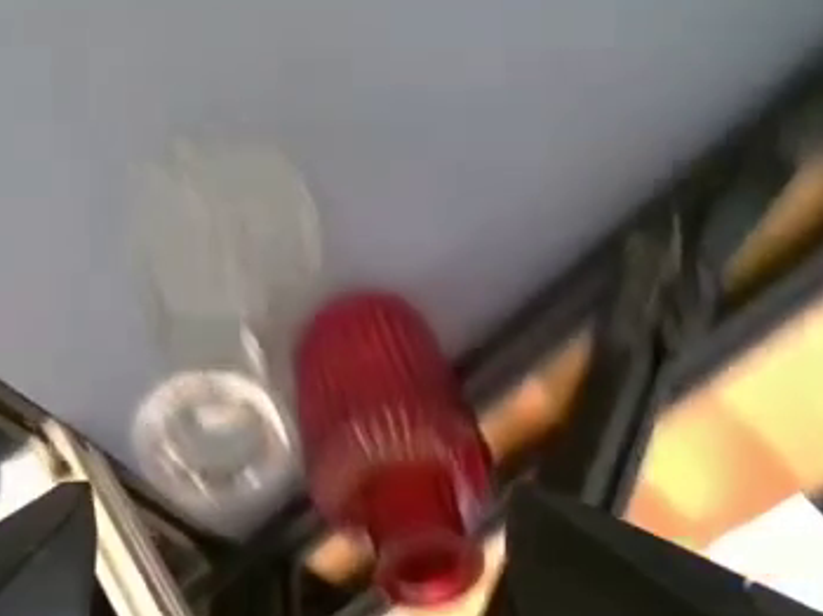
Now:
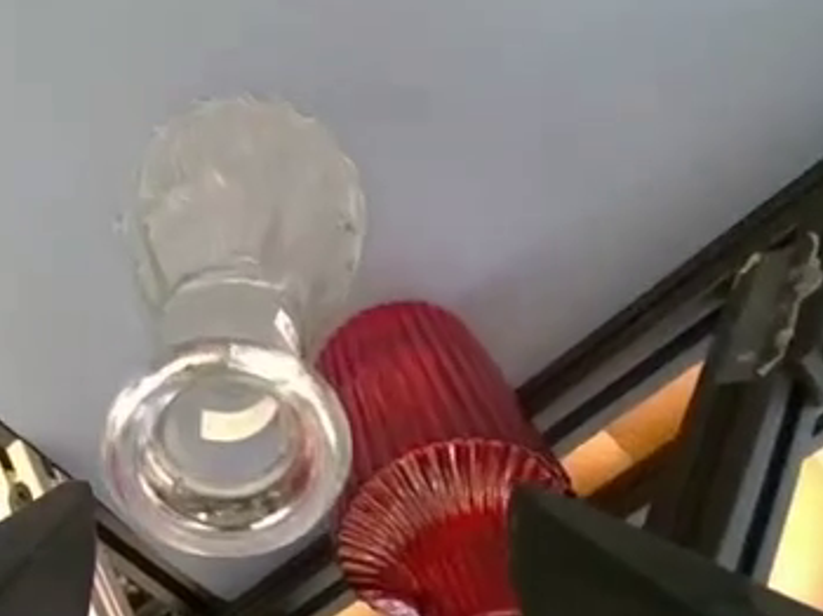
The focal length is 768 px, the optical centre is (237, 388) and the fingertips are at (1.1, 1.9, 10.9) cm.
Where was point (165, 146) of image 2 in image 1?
[157, 188]
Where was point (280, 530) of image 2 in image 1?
[267, 488]
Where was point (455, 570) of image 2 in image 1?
[393, 504]
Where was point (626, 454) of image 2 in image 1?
[535, 409]
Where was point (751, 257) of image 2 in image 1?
[628, 244]
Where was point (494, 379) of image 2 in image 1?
[431, 354]
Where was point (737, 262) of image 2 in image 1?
[623, 247]
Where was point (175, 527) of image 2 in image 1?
[188, 490]
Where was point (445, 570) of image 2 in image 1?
[389, 504]
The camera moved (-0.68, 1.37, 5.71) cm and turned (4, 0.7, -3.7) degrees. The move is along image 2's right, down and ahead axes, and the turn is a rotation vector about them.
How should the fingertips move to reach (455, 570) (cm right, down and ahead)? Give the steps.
Match in image 1: (393, 504)
Lens distortion: small
With the camera's turn undone = (393, 504) rotated by (-4, -0.7, 3.7) degrees = (376, 569)
Disparity in x = 376 − 455 = -79 px
Pixels from centre = 376 − 237 = 139 px
Depth = (focal length × move right − pixels from centre × move ahead) ÷ disparity = (768 × (-0.68) − 139 × 5.71) ÷ (-79) = (-522.24 − 793.69) ÷ (-79) = -1315.93 ÷ (-79) = 16.7 cm
Right of the camera = (x − centre x) × depth ÷ focal length = (455 − 237) × 16.7 ÷ 768 = 4.7 cm
Down from the camera = (y − centre y) × depth ÷ focal length = (570 − 388) × 16.7 ÷ 768 = 4.0 cm
From the fingertips = (right, down, depth) − fingertips = (4.7, 4.0, 16.7) − (1.1, 1.9, 10.9) = (3.6, 2.1, 5.8) cm
Is that point where the fingertips would close? no
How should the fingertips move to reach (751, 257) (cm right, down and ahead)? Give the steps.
Match in image 1: (628, 244)
Lens distortion: small
With the camera's turn undone = (628, 244) rotated by (-4, -0.7, 3.7) degrees = (619, 324)
Disparity in x = 619 − 751 = -132 px
Pixels from centre = 619 − 237 = 382 px
Depth = (focal length × move right − pixels from centre × move ahead) ÷ disparity = (768 × (-0.68) − 382 × 5.71) ÷ (-132) = (-522.24 − 2181.22) ÷ (-132) = -2703.46 ÷ (-132) = 20.5 cm
Right of the camera ≈ 13.9 cm
Down from the camera ≈ -3.5 cm
From the fingertips = (right, down, depth) − fingertips = (13.9, -3.5, 20.5) − (1.1, 1.9, 10.9) = (12.8, -5.4, 9.6) cm
Is that point where the fingertips would close? no
